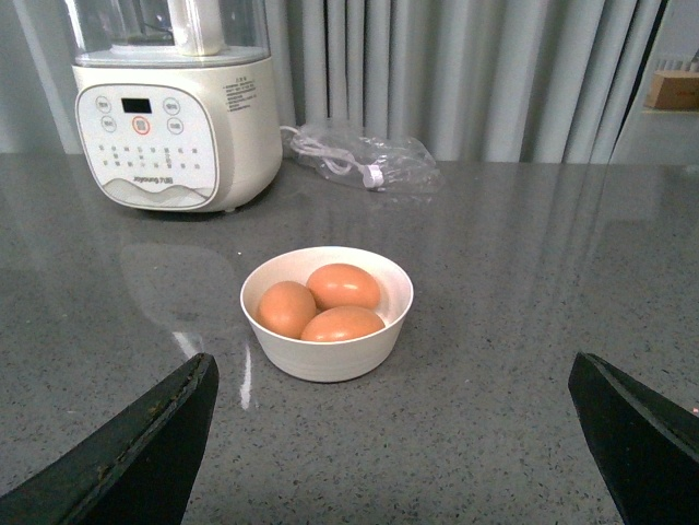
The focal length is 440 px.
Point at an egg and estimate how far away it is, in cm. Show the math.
Location: (341, 323)
Opposite edges: (305, 327), (380, 319)
Size in the image = sqrt((380 - 305)^2 + (327 - 319)^2) = 75 px
True size: about 4.9 cm
Distance = focal length * true size / size in the image = 440 * 4.9 / 75 = 28.7 cm
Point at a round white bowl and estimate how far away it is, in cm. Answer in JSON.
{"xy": [343, 360], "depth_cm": 27.0}
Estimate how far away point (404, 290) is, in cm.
31.2
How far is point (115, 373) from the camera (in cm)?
29.8
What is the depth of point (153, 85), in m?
0.421
